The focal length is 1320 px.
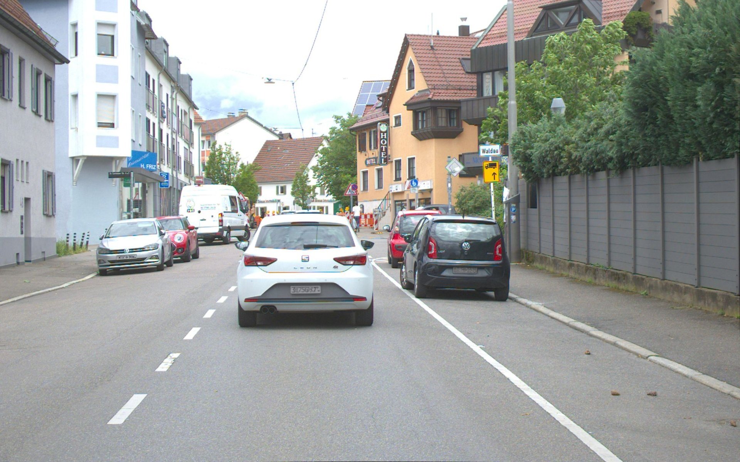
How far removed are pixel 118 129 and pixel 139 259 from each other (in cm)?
2378

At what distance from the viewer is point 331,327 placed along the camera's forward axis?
1702cm

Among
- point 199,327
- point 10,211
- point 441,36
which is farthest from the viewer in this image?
point 441,36

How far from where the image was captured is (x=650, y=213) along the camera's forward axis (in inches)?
882

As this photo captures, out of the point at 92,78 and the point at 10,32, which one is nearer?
the point at 10,32

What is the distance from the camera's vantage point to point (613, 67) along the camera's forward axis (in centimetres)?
3923

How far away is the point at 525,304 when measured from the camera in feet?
72.6

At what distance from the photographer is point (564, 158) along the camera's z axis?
27811mm

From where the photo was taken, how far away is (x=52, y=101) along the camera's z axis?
138 ft

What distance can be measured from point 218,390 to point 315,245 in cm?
481

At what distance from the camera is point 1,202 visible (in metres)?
34.6

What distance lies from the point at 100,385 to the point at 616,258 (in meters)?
15.0

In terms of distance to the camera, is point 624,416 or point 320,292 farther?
point 320,292

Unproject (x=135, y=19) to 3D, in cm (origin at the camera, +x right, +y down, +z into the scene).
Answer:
(-1015, -896, 5765)

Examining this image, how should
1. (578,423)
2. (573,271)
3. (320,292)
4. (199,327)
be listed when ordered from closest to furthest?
(578,423) → (320,292) → (199,327) → (573,271)

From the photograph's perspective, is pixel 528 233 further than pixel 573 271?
Yes

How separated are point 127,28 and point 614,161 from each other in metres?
37.6

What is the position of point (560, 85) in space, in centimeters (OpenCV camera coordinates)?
(569, -414, 3893)

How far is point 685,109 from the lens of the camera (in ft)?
61.8

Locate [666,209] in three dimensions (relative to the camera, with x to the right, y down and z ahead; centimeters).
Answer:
(485, -27, 2137)

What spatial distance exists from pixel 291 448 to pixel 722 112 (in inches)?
413

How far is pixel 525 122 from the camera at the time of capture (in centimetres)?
3400

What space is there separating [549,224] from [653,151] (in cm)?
1058
